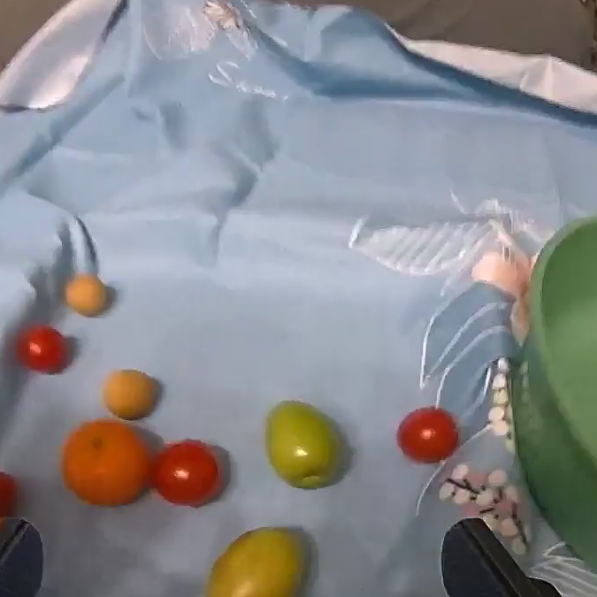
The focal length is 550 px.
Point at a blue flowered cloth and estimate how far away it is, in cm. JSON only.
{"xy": [317, 207], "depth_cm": 36.1}
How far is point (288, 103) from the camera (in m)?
0.51
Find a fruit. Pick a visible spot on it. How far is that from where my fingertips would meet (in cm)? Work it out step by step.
Where the fingertips would meet: pixel (247, 523), depth ≈ 12.9 cm
Fruit: pixel (105, 463), depth ≈ 24.0 cm
Ahead = object depth − fingertip depth = 24.0 − 12.9 = 11.1 cm
Right of the fingertips ≈ -6.3 cm
Down from the fingertips ≈ 0.4 cm
Total distance = √(ahead² + right² + down²) = √(11.1² + (-6.3)² + 0.4²) = 12.8 cm
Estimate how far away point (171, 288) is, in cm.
35.2
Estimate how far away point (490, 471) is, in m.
0.21
